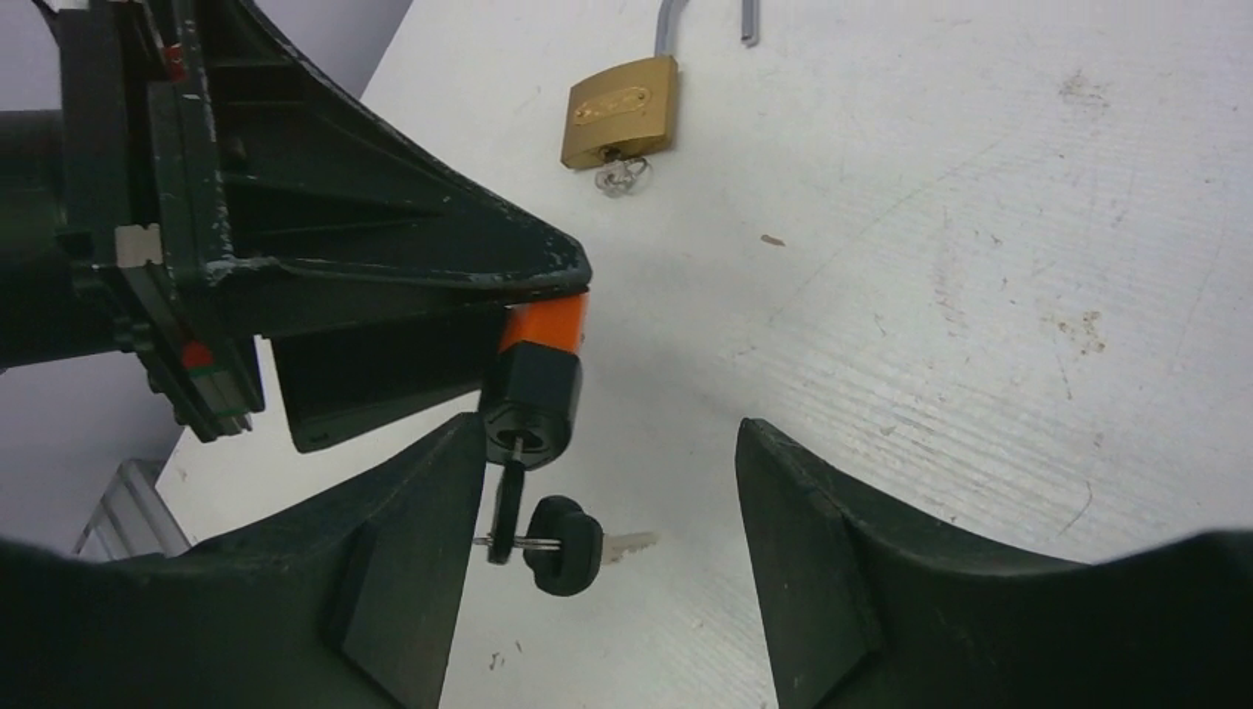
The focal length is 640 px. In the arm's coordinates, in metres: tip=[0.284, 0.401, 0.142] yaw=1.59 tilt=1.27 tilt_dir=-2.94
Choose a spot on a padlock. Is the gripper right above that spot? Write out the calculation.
Padlock: pixel (538, 371)
Going straight down, the gripper lands at: (783, 497)
Error right in the picture: about -0.013 m
Error up in the picture: about 0.013 m
Picture right, in the arm's axes = (cos(yaw), sin(yaw)) = (cos(1.59), sin(1.59)) = (-0.019, 1.000)
Picture up, in the arm's axes = (-sin(yaw), cos(yaw)) = (-1.000, -0.019)
Move = error right * picture right + error up * picture up = -0.013 * (-0.019, 1.000) + 0.013 * (-1.000, -0.019) = (-0.013, -0.013) m
Target = tip + move = (0.284, 0.401) + (-0.013, -0.013) = (0.271, 0.388) m
Length of the move = sqrt((-0.013)^2 + (-0.013)^2) = 0.018 m
Lined up (within 0.02 m)? 0.018 < 0.02, so yes
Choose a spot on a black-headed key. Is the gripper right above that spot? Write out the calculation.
Black-headed key: pixel (507, 510)
Going straight down, the gripper lands at: (783, 497)
Error right in the picture: about -0.030 m
Error up in the picture: about -0.016 m
Picture right, in the arm's axes = (cos(yaw), sin(yaw)) = (cos(1.59), sin(1.59)) = (-0.019, 1.000)
Picture up, in the arm's axes = (-sin(yaw), cos(yaw)) = (-1.000, -0.019)
Move = error right * picture right + error up * picture up = -0.030 * (-0.019, 1.000) + (-0.016) * (-1.000, -0.019) = (0.017, -0.030) m
Target = tip + move = (0.284, 0.401) + (0.017, -0.030) = (0.301, 0.371) m
Length of the move = sqrt(0.017^2 + (-0.030)^2) = 0.034 m
Lined up (within 0.02 m)? 0.034 >= 0.02, so no
